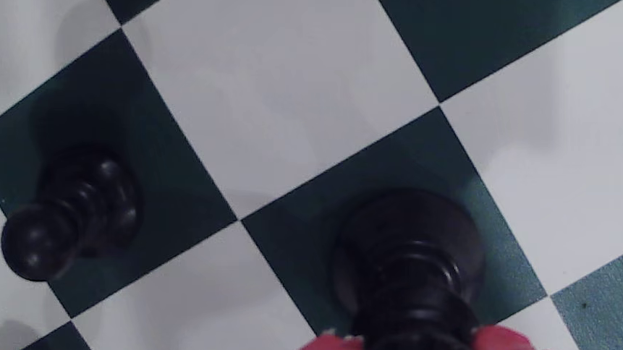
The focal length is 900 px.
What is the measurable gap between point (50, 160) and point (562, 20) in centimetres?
8.6

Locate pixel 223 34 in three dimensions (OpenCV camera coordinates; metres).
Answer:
(-0.014, -0.022, 0.139)

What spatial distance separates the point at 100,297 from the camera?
15.1cm

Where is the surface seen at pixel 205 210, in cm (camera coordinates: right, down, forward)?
(-1.7, 0.6, 14.6)

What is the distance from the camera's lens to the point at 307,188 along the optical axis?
0.143 m

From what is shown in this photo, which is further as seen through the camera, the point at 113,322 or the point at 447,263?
the point at 113,322

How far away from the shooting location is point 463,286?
13.5 cm

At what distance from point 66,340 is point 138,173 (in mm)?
35

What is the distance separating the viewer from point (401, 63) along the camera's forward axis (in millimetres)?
137

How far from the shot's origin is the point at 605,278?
14.2 cm

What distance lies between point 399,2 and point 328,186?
0.031m

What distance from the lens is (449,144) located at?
13.9 centimetres

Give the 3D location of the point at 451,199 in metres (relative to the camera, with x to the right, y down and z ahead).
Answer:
(0.022, 0.004, 0.141)

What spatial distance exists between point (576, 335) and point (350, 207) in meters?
0.045

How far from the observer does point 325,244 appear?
0.145 m

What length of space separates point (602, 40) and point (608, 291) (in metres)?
0.042

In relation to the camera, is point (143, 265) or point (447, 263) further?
point (143, 265)

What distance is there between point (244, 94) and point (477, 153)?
0.038 meters

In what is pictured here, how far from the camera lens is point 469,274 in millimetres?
135

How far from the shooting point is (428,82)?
13.8cm
